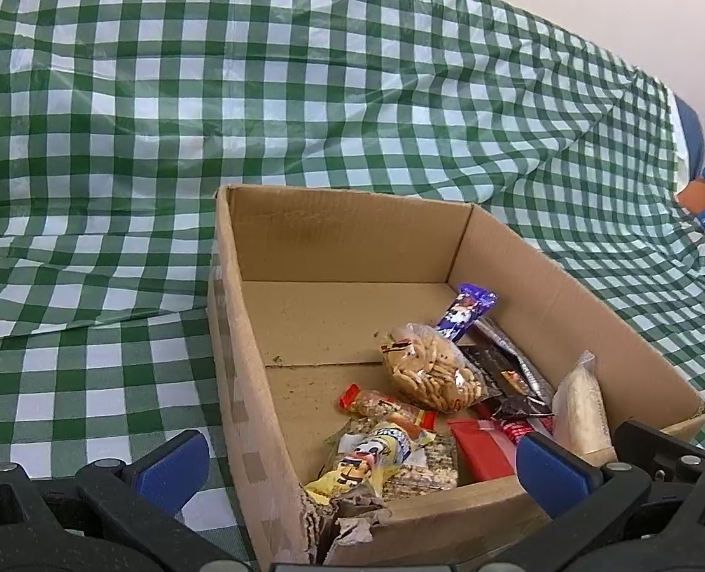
**Where along the depth axis is the open cardboard box at [347, 228], counting from the camera? Roughly is fine.**
~47 centimetres

**How far apart, point to point, are the yellow pack at [366, 463] and the purple bar at [467, 314]? Roughly is fine.**
~23 centimetres

**Along the viewing direction, how far away is the yellow pack at [366, 463]? Roughly is fine.**
~21 centimetres

**Is the white bag at [585, 406] out past 20 centimetres from the camera? Write 1 for yes and 0 for no.**
1

**Please tell me whether the red packet at [483, 447] or the green checked cloth at [188, 75] is farther from the camera.**
The green checked cloth

**What's the camera-distance offset of pixel [631, 25] beyond the purple bar at [467, 314]? Roughly is fine.**
~60 centimetres

**How much is the distance from the green checked cloth at [188, 75] to the red packet at [483, 447]? Roughly is fine.**
~58 centimetres

**Range to pixel [160, 489]? Roughly is fine.**
~10 centimetres

